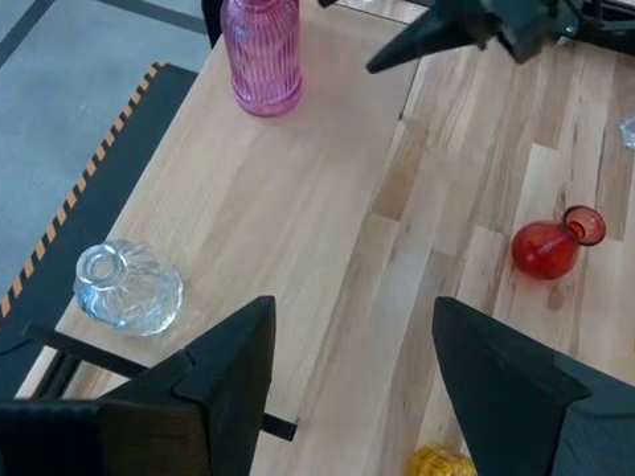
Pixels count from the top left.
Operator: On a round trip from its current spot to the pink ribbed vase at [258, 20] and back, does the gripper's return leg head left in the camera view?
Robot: no
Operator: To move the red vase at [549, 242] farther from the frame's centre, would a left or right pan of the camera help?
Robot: left
